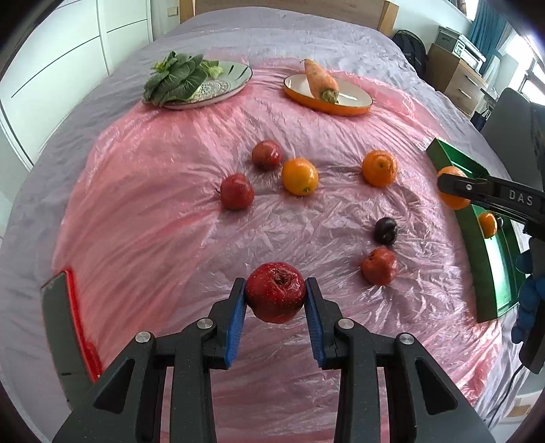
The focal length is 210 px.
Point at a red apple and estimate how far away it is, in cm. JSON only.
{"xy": [275, 288], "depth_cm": 9.8}
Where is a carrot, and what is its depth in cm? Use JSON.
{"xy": [324, 88], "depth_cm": 27.8}
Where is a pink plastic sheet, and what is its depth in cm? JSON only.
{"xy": [150, 245], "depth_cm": 15.8}
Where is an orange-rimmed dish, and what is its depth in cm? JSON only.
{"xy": [354, 102], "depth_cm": 32.6}
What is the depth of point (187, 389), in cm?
4.5
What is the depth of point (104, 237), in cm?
15.3
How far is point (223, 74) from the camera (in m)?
0.348
